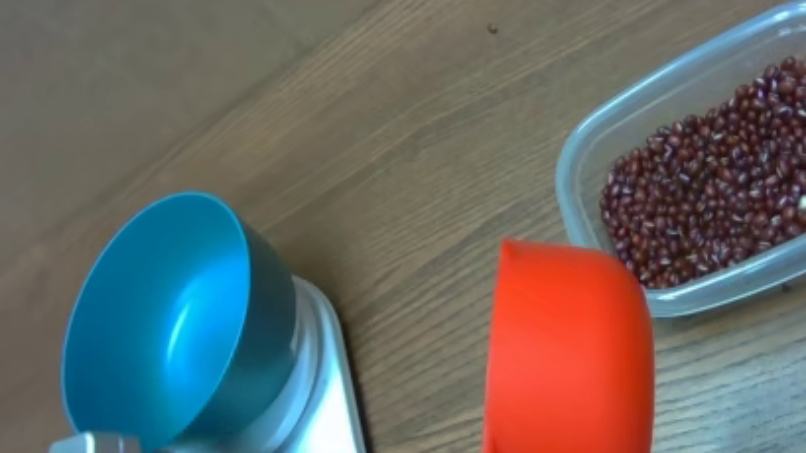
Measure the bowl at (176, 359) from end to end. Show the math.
True span ≈ 16.2 cm
Opposite edges: (144, 451), (228, 207)
Apparent span = sqrt((228 - 144)^2 + (451 - 207)^2) = 258 px
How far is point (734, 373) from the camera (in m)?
0.322
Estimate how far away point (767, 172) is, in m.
0.302
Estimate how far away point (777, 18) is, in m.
0.290
